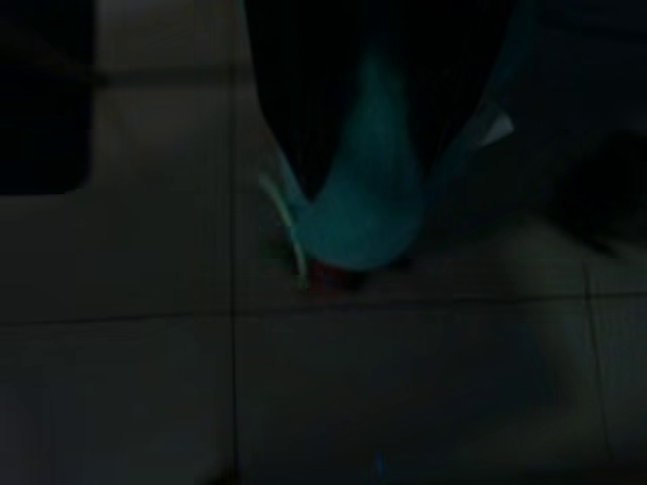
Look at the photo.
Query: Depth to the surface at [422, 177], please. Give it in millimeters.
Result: 88 mm.
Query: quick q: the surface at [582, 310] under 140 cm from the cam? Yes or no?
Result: Yes.
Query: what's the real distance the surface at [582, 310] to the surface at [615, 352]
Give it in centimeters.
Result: 8.6 cm.
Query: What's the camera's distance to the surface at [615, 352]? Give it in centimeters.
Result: 66.8 cm.
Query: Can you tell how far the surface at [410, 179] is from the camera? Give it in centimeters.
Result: 8.8 cm.
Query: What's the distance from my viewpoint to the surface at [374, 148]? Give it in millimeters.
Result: 86 mm.
